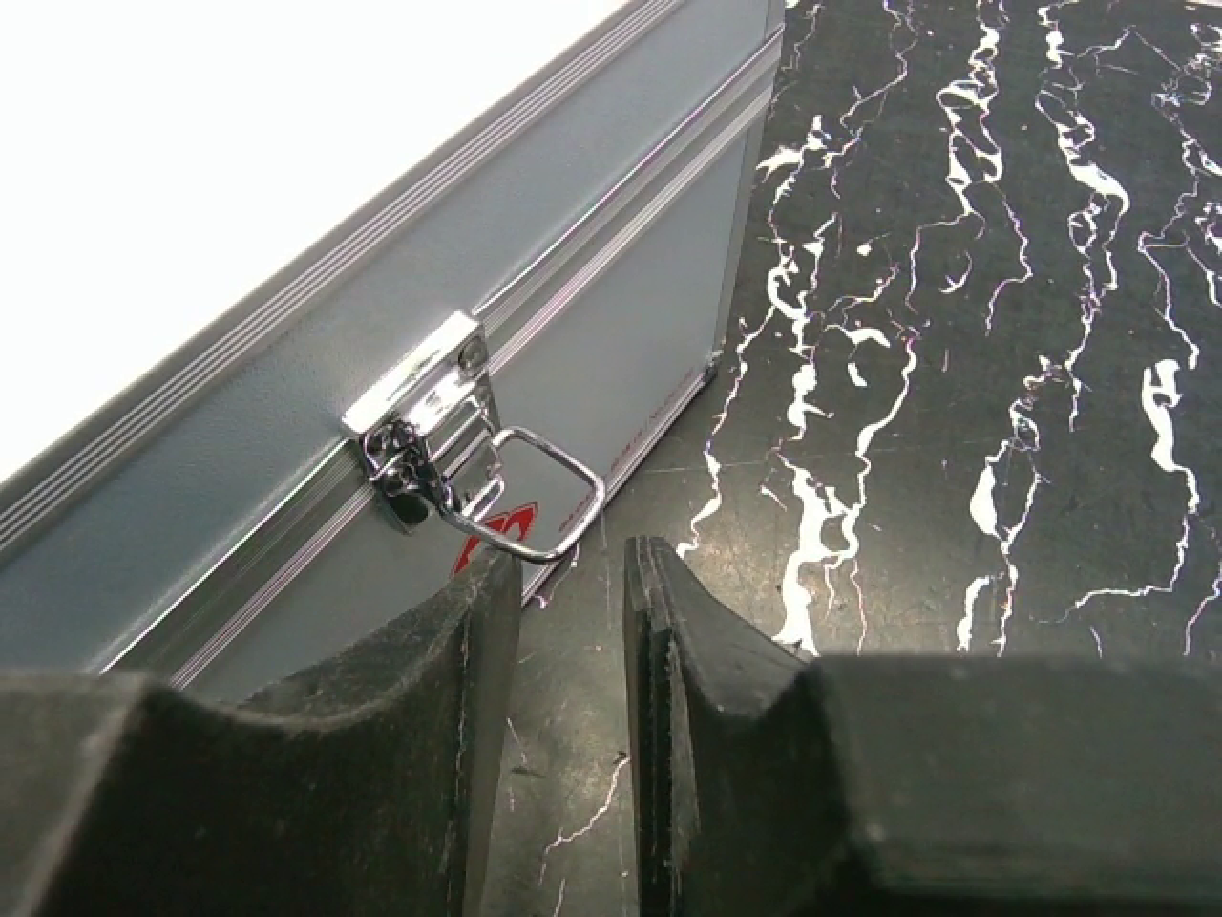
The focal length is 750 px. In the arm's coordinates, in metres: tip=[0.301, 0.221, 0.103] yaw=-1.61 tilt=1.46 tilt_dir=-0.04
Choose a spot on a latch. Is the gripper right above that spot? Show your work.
Latch: at (426, 430)
Spot straight below the gripper: (591, 682)
Gap right in the picture: about -0.021 m
Gap up in the picture: about 0.005 m
Picture right, in the arm's axes = (cos(yaw), sin(yaw)) = (cos(-1.61), sin(-1.61)) = (-0.039, -0.999)
Picture up, in the arm's axes = (-sin(yaw), cos(yaw)) = (0.999, -0.039)
Move = gap right * picture right + gap up * picture up = -0.021 * (-0.039, -0.999) + 0.005 * (0.999, -0.039) = (0.006, 0.021) m
Goal = tip + move = (0.301, 0.221) + (0.006, 0.021) = (0.307, 0.242) m
Length of the move = sqrt(0.006^2 + 0.021^2) = 0.022 m
Lined up (within 0.02 m)? 0.022 >= 0.02, so no
